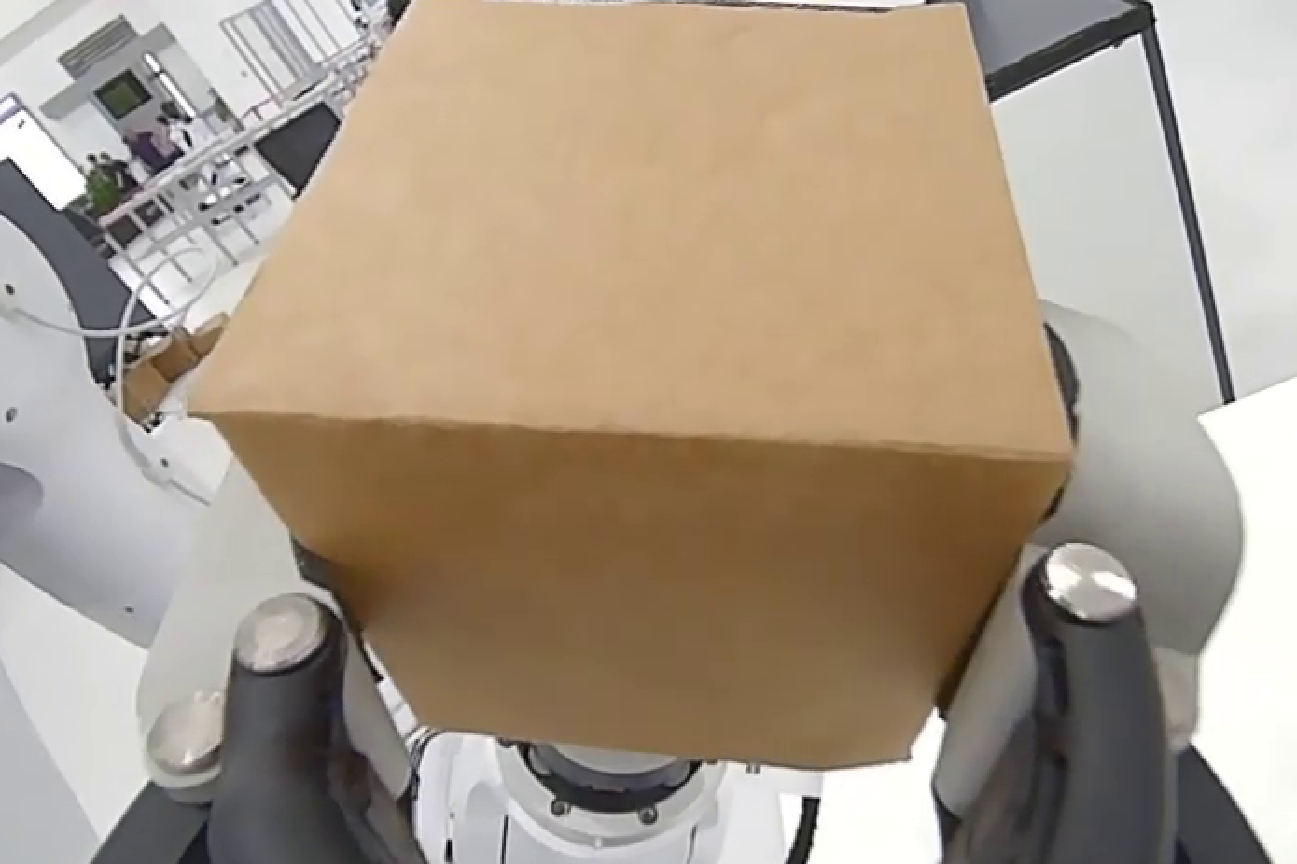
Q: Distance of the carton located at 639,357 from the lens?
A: 8.5 cm
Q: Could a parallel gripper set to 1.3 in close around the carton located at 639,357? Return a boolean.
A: false
